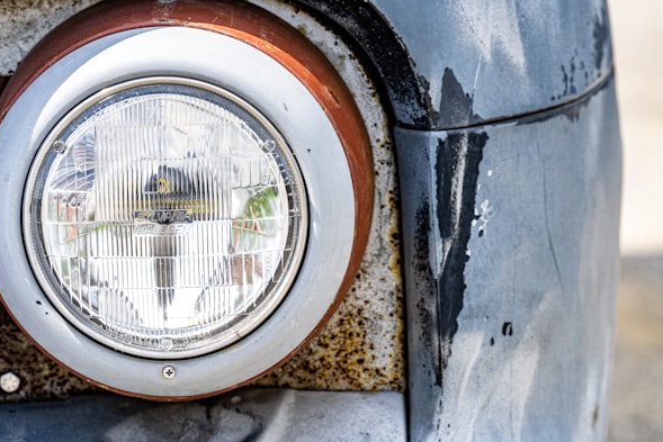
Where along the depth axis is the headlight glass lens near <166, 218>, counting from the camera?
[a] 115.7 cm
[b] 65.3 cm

a

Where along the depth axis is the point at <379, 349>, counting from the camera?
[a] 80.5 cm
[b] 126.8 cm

b

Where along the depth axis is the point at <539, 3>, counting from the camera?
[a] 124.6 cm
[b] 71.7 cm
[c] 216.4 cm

a

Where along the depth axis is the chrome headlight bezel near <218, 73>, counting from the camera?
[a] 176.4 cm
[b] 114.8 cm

b

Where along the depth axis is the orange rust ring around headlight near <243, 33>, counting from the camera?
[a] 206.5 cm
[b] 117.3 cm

b

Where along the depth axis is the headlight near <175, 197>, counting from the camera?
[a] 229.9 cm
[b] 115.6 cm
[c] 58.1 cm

b

